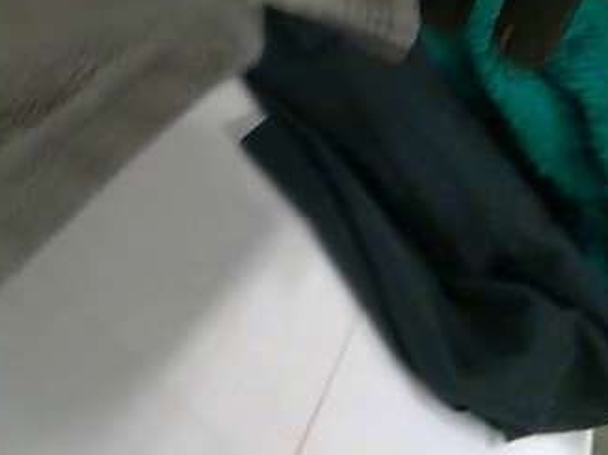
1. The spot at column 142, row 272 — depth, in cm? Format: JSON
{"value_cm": 21}
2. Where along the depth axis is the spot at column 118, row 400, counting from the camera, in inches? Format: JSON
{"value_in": 7}
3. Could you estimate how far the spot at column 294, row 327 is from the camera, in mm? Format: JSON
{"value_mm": 236}
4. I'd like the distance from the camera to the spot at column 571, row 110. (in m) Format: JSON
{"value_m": 0.23}
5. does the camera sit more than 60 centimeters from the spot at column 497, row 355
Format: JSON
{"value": false}
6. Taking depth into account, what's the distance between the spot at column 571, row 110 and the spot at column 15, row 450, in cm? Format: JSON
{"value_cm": 18}
